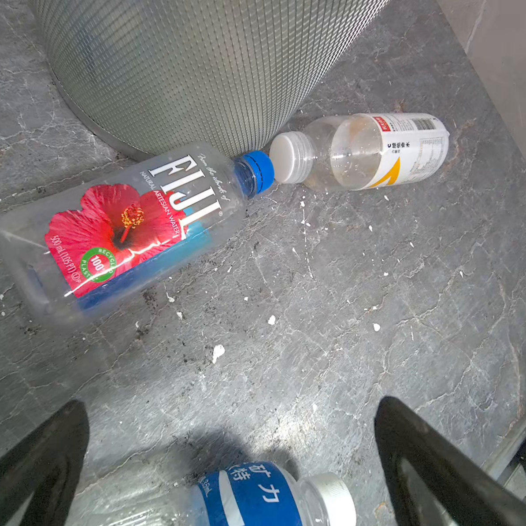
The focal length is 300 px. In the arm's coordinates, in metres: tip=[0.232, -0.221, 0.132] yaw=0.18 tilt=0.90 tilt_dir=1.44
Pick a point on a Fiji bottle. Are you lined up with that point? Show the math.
Fiji bottle: at (90, 243)
Where the gripper would land if it went straight down: (169, 399)
Offset right in the image ≈ -0.055 m
Offset up in the image ≈ 0.070 m
Image right, in the arm's axes = (cos(yaw), sin(yaw)) = (cos(0.18), sin(0.18)) = (0.984, 0.179)
Image up, in the arm's axes = (-sin(yaw), cos(yaw)) = (-0.179, 0.984)
Move = offset right * image right + offset up * image up = -0.055 * (0.984, 0.179) + 0.070 * (-0.179, 0.984) = (-0.067, 0.059) m
New position = tip + move = (0.232, -0.221) + (-0.067, 0.059) = (0.165, -0.162) m
Distance to move = sqrt((-0.067)^2 + 0.059^2) = 0.089 m
Lined up (within 0.02 m)? 0.089 >= 0.02, so no
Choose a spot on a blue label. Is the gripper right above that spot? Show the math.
Blue label: at (249, 500)
Where the gripper would land if it went straight down: (169, 399)
Offset right in the image ≈ 0.037 m
Offset up in the image ≈ -0.042 m
Image right, in the arm's axes = (cos(yaw), sin(yaw)) = (cos(0.18), sin(0.18)) = (0.984, 0.179)
Image up, in the arm's axes = (-sin(yaw), cos(yaw)) = (-0.179, 0.984)
Move = offset right * image right + offset up * image up = 0.037 * (0.984, 0.179) + (-0.042) * (-0.179, 0.984) = (0.044, -0.035) m
New position = tip + move = (0.232, -0.221) + (0.044, -0.035) = (0.276, -0.256) m
Distance to move = sqrt(0.044^2 + (-0.035)^2) = 0.056 m
Lined up (within 0.02 m)? 0.056 >= 0.02, so no
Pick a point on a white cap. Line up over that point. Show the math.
White cap: at (290, 151)
Where the gripper would land if it went straight down: (169, 399)
Offset right in the image ≈ 0.076 m
Offset up in the image ≈ 0.174 m
Image right, in the arm's axes = (cos(yaw), sin(yaw)) = (cos(0.18), sin(0.18)) = (0.984, 0.179)
Image up, in the arm's axes = (-sin(yaw), cos(yaw)) = (-0.179, 0.984)
Move = offset right * image right + offset up * image up = 0.076 * (0.984, 0.179) + 0.174 * (-0.179, 0.984) = (0.044, 0.185) m
New position = tip + move = (0.232, -0.221) + (0.044, 0.185) = (0.276, -0.036) m
Distance to move = sqrt(0.044^2 + 0.185^2) = 0.190 m
Lined up before the move (within 0.02 m)? 0.190 >= 0.02, so no
